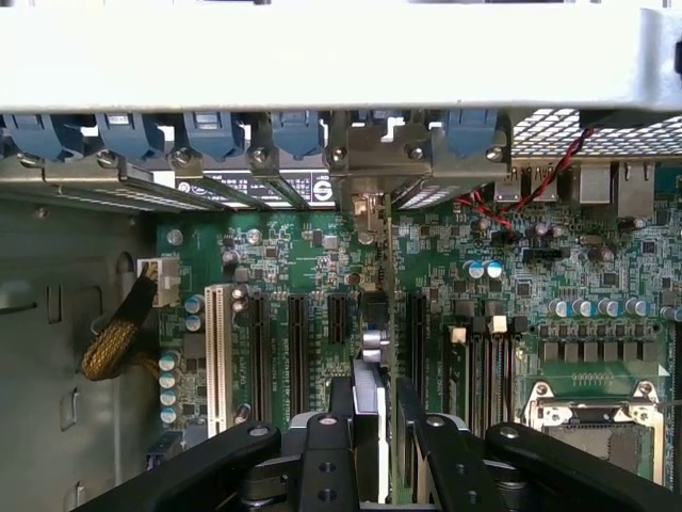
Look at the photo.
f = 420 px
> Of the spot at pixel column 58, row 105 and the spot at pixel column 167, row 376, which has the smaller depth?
The spot at pixel column 58, row 105.
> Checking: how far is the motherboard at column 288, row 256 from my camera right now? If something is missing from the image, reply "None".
220 mm.
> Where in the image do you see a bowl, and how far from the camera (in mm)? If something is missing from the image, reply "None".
None
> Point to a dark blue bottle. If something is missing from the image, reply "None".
None
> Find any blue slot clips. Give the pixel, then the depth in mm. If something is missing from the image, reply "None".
column 213, row 132, 96 mm
